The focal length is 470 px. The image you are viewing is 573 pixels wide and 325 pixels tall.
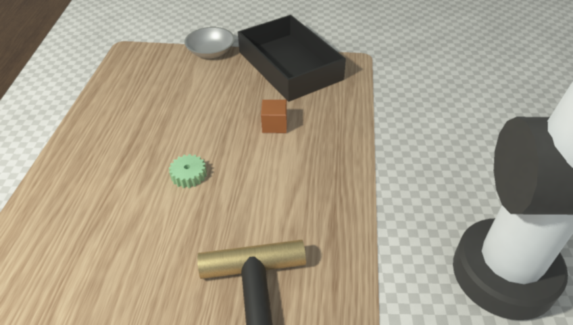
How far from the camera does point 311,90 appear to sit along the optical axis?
710 mm

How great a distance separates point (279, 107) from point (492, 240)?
0.316m

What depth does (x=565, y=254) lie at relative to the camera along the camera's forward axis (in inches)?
20.17

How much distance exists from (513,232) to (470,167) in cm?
20.0

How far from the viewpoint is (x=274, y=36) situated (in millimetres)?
809

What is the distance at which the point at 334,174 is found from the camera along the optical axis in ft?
1.961

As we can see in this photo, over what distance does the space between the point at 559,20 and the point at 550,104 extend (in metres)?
0.262

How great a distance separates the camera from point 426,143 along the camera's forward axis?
0.635 m

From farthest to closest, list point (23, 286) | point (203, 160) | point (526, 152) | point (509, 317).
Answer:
point (203, 160)
point (23, 286)
point (509, 317)
point (526, 152)

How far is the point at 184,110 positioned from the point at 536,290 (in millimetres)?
494

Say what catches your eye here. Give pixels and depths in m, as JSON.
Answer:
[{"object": "tray", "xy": [291, 57], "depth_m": 0.777}, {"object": "gear", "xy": [188, 170], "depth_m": 0.584}, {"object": "hammer", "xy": [253, 271], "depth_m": 0.472}, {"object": "bowl", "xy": [209, 42], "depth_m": 0.809}]

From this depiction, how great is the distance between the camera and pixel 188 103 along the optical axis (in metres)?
0.700

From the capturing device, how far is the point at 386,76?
2.435 ft

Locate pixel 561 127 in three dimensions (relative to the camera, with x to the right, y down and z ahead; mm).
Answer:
(194, -24, 333)

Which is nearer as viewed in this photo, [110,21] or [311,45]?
[311,45]

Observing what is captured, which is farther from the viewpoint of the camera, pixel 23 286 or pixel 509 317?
pixel 23 286

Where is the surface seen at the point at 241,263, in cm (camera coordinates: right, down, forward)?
(-4.6, 10.2, 48.3)

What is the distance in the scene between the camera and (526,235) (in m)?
0.406
